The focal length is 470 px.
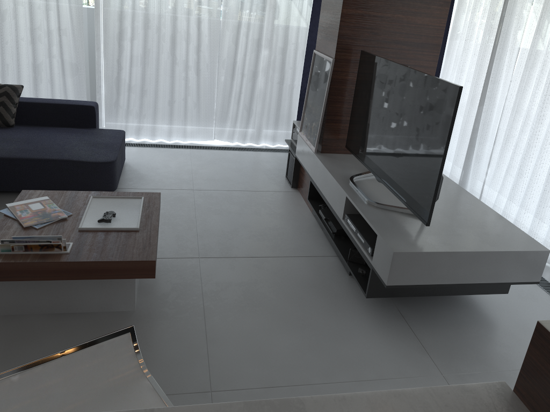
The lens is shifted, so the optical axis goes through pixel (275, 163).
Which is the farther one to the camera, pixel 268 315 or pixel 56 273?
pixel 268 315

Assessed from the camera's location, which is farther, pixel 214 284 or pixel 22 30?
pixel 22 30

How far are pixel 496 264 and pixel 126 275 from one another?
1830 millimetres

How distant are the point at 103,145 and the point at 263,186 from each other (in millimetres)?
1369

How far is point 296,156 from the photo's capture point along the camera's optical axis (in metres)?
4.04

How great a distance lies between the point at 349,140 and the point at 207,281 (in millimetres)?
1425

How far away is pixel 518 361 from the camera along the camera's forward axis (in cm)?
236

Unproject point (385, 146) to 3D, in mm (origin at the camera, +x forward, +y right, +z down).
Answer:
(2826, 661, -101)

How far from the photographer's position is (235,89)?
500 centimetres

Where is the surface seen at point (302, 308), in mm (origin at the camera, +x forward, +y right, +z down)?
(2583, 151, 790)

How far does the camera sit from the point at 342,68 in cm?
336

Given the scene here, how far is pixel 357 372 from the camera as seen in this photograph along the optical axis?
218 cm

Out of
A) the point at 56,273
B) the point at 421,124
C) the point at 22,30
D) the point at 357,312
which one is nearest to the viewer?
the point at 56,273

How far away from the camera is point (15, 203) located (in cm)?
262

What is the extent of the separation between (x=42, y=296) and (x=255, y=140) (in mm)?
3182

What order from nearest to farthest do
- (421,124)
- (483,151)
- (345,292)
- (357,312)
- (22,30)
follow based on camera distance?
(421,124) → (357,312) → (345,292) → (483,151) → (22,30)

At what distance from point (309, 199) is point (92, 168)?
1.65 metres

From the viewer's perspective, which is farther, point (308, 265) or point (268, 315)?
point (308, 265)

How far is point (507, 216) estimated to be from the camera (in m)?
3.73

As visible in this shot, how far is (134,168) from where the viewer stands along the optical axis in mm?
4236

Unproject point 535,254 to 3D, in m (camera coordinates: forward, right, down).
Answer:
(2.42, 1.33, 0.46)

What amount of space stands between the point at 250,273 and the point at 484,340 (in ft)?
4.35

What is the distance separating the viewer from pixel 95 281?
91.3 inches
